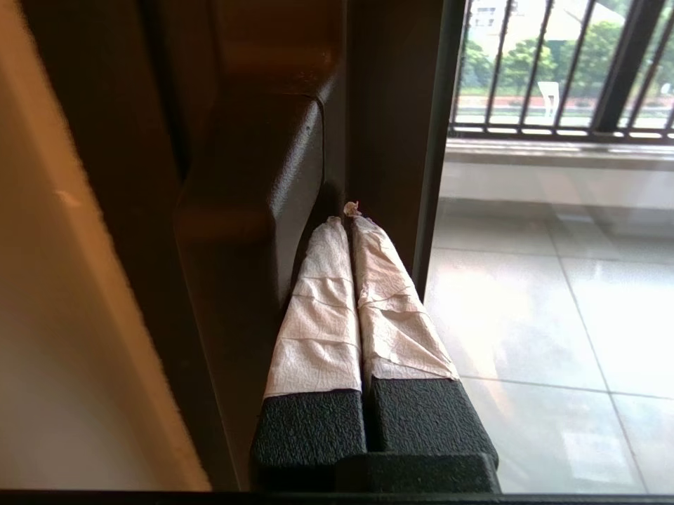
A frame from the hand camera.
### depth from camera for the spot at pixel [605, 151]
1.66 meters

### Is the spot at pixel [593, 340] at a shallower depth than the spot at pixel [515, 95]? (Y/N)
Y

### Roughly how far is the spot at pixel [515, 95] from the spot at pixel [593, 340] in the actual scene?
0.89 meters

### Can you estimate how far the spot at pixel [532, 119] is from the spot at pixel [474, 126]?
0.20 meters

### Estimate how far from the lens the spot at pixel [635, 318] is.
1.46 meters

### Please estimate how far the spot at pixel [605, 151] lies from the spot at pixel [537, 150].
0.23 meters

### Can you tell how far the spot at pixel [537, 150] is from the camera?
1.66 meters

